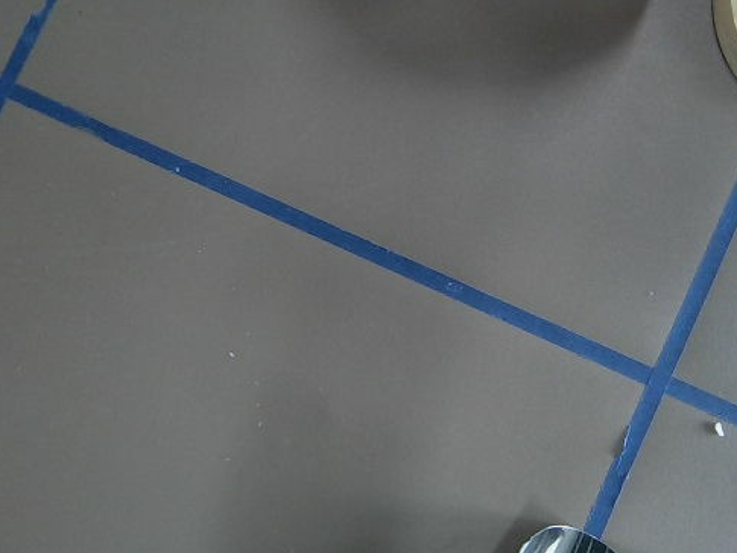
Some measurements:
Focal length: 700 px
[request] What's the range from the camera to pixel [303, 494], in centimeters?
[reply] It's 37.4 centimeters away.
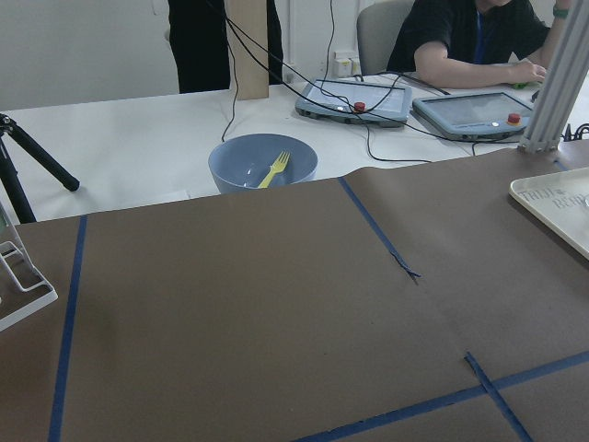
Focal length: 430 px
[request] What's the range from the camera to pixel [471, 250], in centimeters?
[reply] It's 57.8 centimeters away.
